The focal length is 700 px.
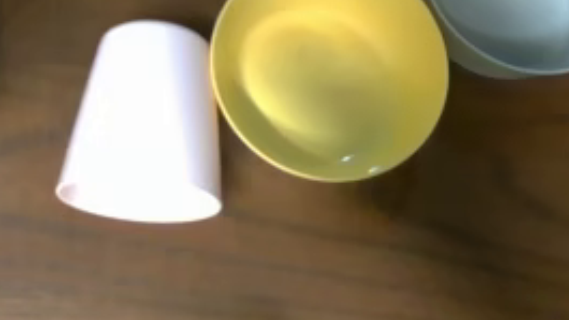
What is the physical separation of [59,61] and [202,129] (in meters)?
0.108

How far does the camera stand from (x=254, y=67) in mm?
381

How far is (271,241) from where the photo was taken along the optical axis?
1.196 feet

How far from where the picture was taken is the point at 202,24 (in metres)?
0.383

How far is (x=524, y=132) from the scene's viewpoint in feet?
1.297

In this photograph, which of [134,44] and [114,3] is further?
[114,3]

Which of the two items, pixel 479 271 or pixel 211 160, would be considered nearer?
pixel 211 160

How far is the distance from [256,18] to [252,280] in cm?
13.8

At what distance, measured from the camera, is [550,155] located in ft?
1.295

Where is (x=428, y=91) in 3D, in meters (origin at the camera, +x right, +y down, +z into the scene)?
(0.073, -0.035, 0.359)

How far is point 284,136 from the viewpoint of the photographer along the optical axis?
0.375 m

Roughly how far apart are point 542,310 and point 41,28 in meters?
0.306

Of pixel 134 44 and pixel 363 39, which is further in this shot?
pixel 363 39

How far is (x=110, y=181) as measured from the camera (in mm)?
293

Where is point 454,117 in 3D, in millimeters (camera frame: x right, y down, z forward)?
(93, -24, 392)

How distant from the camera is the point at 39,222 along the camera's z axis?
35.1 cm

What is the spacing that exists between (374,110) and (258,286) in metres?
0.113

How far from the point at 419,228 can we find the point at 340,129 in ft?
0.220

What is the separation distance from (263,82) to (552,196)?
0.170 meters

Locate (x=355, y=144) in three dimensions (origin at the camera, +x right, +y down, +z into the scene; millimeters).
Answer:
(38, -9, 378)

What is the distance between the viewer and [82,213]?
0.354 meters
